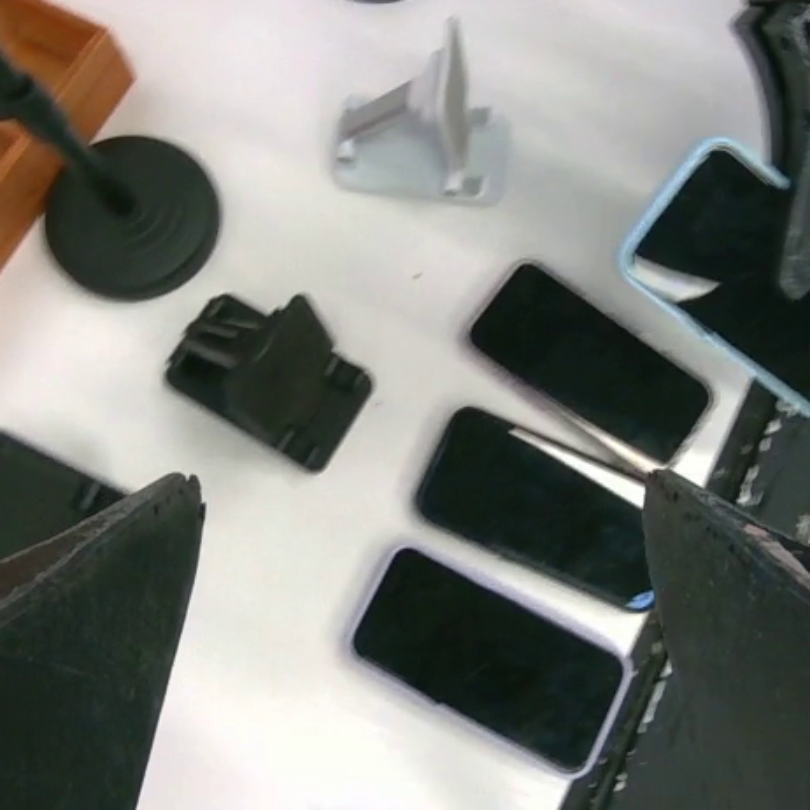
- A crop window starts centred on the image; to bring it closer to the black folding stand near column 130, row 204, should it slide left or right?
A. left B. right
- A.
- Does hugging the left side of the frame give less or more clearance from the black folding stand near column 130, row 204 than hugging the right side?
A. less B. more
- A.
- Would cropping away the left half of the photo leave the phone stand near column 260, row 370 in it?
A. no B. yes
- A.
